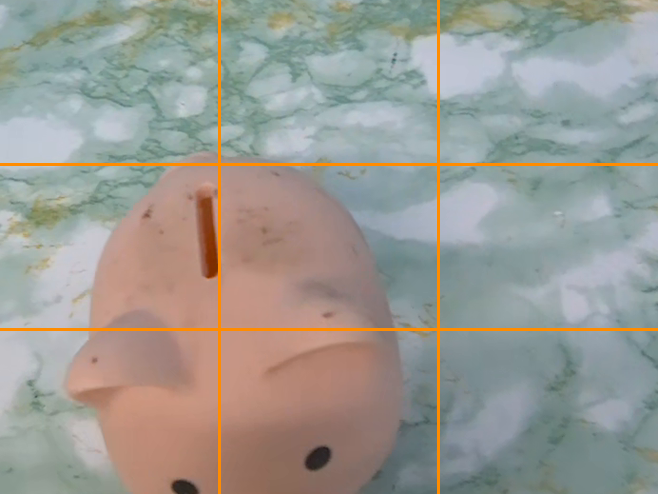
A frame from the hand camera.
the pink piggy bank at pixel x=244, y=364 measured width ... 10.3 cm.
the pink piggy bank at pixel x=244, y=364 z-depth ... 16.1 cm.
